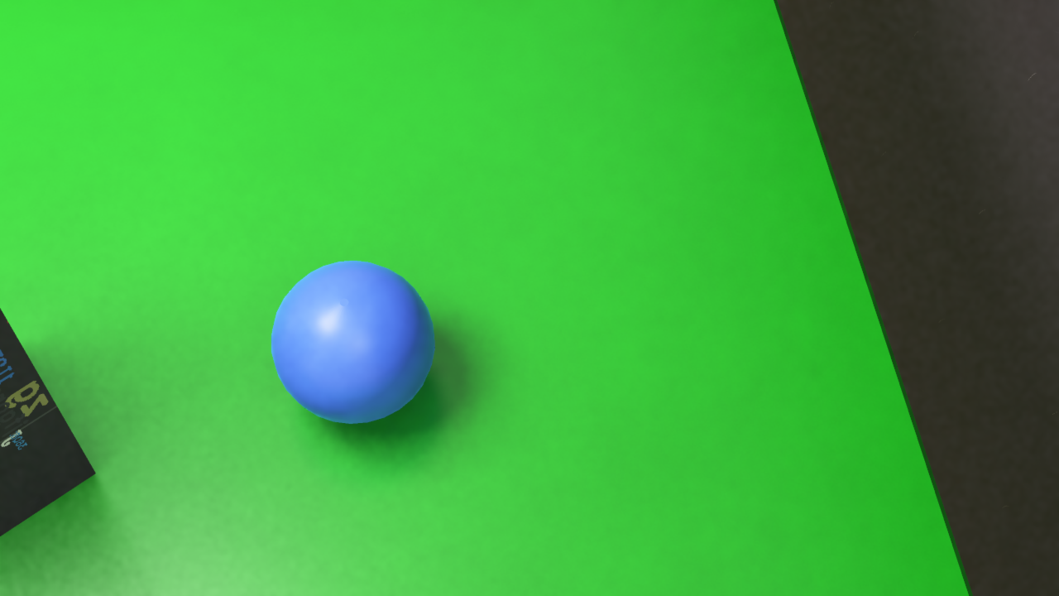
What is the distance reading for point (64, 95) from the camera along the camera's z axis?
2.341 feet

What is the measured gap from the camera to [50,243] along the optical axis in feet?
2.229

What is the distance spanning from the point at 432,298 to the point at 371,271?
5.7 centimetres

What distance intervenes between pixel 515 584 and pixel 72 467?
15.9 centimetres

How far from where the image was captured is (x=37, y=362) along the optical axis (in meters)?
0.655

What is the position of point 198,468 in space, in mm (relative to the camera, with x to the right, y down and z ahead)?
(-117, 60, 632)

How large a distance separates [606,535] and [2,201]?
26.9 centimetres

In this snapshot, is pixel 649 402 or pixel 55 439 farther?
pixel 649 402

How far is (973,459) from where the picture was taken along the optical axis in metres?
0.937

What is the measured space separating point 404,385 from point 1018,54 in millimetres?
330

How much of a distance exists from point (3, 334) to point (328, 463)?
138 millimetres

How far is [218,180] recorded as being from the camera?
69.2 centimetres

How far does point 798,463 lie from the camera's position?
62.8 centimetres

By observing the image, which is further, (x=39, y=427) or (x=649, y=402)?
(x=649, y=402)

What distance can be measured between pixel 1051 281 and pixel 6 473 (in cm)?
44.8

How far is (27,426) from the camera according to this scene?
58.2 cm

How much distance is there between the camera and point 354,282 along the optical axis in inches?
23.78

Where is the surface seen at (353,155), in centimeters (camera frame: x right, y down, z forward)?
(-6.8, -5.6, 69.6)

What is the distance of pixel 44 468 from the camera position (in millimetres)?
607

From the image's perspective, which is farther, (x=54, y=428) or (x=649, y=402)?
(x=649, y=402)

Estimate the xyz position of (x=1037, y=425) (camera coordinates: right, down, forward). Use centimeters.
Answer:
(23.6, 5.9, 83.0)
